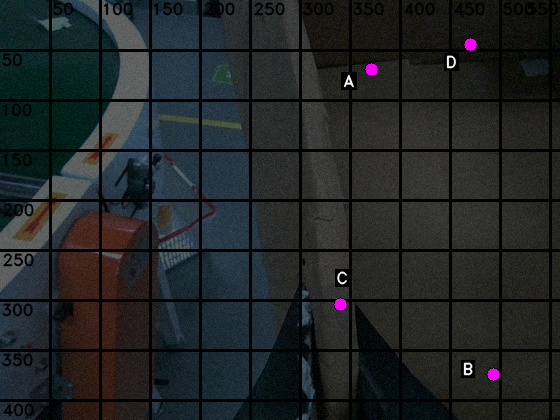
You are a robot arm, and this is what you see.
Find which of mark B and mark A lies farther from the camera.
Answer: mark A
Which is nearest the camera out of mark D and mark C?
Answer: mark C
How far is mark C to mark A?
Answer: ~285 millimeters
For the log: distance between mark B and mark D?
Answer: ~268 millimeters
